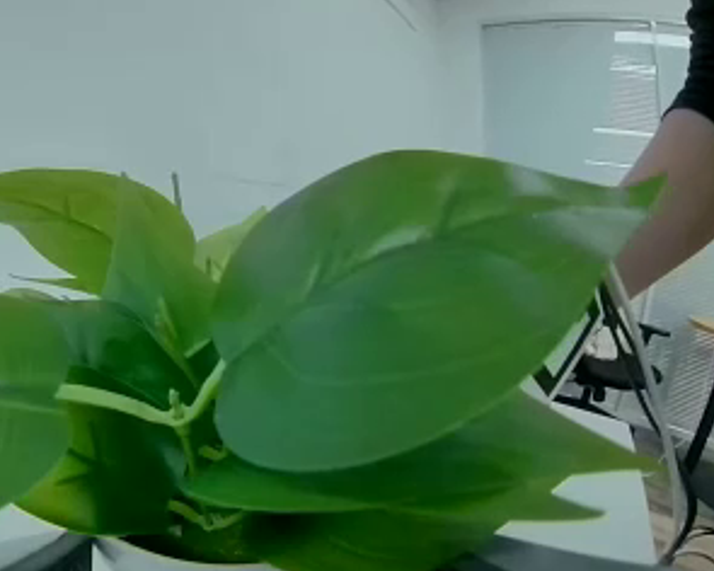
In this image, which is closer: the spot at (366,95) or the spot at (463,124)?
Closer: the spot at (366,95)

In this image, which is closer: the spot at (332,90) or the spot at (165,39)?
The spot at (165,39), it seems.

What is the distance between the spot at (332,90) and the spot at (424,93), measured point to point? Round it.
Close to 3 ft.

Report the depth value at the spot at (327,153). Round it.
The depth is 4 ft.

